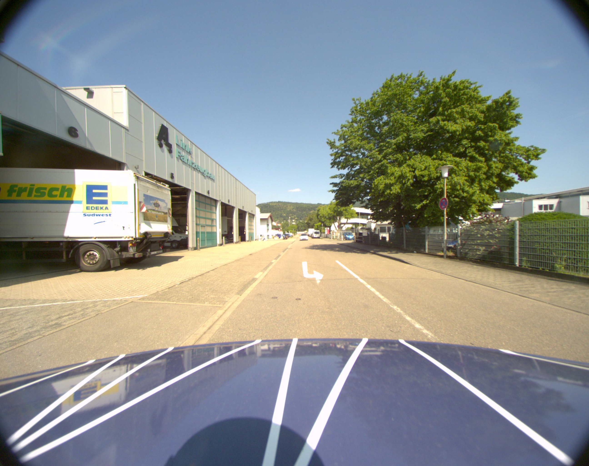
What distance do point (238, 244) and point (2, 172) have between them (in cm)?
2045

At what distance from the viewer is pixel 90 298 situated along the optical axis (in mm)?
5099

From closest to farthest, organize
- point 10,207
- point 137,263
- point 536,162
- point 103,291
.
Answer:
1. point 103,291
2. point 10,207
3. point 137,263
4. point 536,162

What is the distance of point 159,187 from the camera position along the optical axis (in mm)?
9162

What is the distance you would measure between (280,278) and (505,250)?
818 centimetres

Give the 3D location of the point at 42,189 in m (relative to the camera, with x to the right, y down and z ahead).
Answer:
(-8.57, -1.55, 6.99)

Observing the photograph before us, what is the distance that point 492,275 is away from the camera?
705cm

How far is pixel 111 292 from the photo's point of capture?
5517mm

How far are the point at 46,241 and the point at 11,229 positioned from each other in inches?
45.1

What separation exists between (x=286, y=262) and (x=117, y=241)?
7.35m

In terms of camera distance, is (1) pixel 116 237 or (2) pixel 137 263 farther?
(2) pixel 137 263

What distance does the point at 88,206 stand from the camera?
7.12 meters

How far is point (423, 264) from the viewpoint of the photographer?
9.84m

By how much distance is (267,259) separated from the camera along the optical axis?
1294 cm

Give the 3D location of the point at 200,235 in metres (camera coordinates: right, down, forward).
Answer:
(-8.16, 0.02, 17.73)

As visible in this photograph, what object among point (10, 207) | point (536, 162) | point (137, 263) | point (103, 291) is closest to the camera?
point (103, 291)

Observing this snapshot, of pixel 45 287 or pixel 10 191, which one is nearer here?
pixel 45 287

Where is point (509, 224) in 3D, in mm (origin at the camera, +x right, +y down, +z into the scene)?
(8862, -451, 8591)

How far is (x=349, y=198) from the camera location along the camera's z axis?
17330 millimetres

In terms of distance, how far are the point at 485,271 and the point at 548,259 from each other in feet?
5.38

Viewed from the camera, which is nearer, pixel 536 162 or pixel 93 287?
pixel 93 287

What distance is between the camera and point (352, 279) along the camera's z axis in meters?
7.23

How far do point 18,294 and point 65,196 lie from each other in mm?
3380
